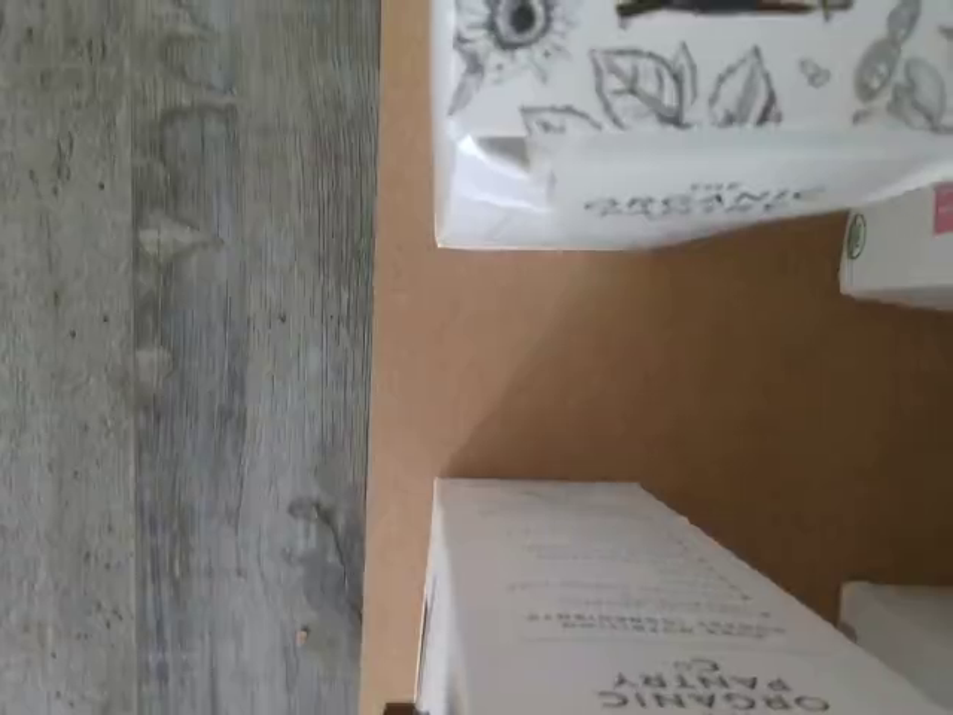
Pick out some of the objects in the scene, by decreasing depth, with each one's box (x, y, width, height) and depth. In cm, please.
brown cardboard sheet: [360, 0, 593, 715]; 28.4 cm
white cardboard box: [841, 582, 112, 130]; 24.9 cm
white cardboard box: [840, 183, 113, 127]; 24.5 cm
white cardboard box: [432, 0, 521, 249]; 9.2 cm

